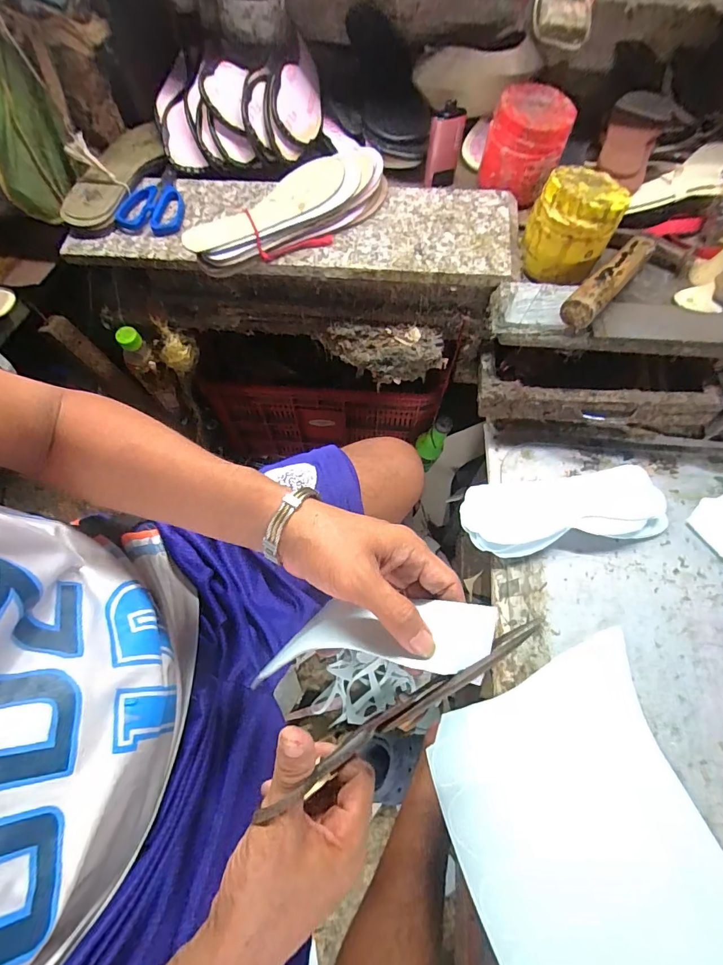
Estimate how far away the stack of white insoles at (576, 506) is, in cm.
55.8
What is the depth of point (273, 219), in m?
0.521
